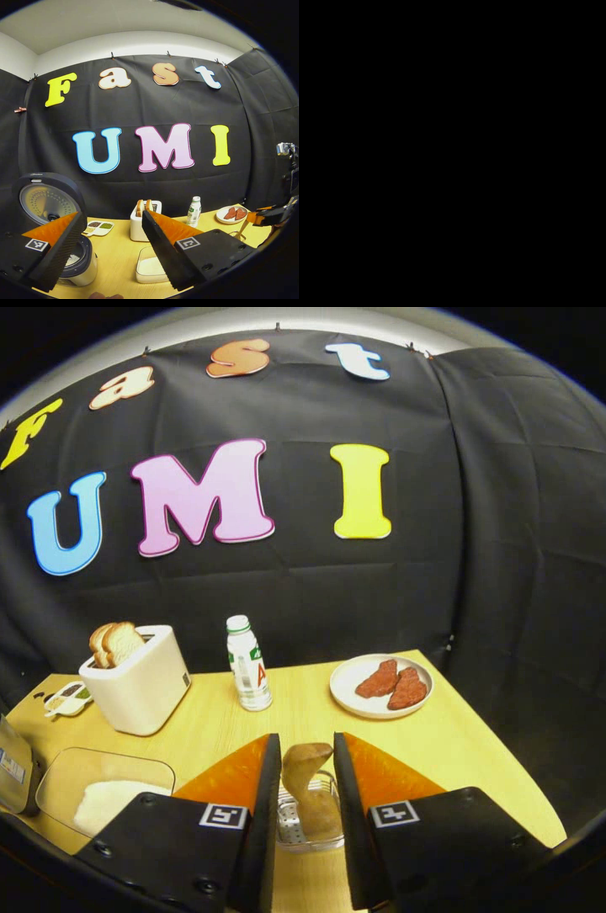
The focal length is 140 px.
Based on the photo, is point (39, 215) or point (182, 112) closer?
point (39, 215)

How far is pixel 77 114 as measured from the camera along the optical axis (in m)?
0.785

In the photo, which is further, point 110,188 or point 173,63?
point 173,63

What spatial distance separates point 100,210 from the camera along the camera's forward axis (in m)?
0.766

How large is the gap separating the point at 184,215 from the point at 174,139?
566 millimetres

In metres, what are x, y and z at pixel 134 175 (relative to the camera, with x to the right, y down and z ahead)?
(-0.090, 0.182, 0.806)

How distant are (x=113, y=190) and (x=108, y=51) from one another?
1337 millimetres

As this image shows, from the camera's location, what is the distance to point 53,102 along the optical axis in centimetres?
75.9

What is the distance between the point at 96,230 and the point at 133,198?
0.330 metres

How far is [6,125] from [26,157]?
1.118 feet

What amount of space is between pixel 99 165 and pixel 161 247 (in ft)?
2.549

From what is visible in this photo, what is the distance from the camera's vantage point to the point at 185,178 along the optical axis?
0.803 meters

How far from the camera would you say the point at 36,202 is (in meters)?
0.267

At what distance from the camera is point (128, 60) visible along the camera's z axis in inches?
32.88

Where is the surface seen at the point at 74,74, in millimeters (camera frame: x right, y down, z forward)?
(-544, -706, 789)

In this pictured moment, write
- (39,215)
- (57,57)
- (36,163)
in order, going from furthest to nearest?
(57,57)
(36,163)
(39,215)

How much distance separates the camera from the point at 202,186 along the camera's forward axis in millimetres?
779

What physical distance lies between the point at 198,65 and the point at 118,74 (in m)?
0.690

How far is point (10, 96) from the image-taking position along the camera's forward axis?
0.529 metres

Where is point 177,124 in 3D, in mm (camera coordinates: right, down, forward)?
(187, -177, 839)

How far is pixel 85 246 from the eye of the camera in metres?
0.254

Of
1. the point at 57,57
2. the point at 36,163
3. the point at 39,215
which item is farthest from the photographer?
the point at 57,57

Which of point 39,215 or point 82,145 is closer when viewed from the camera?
point 39,215
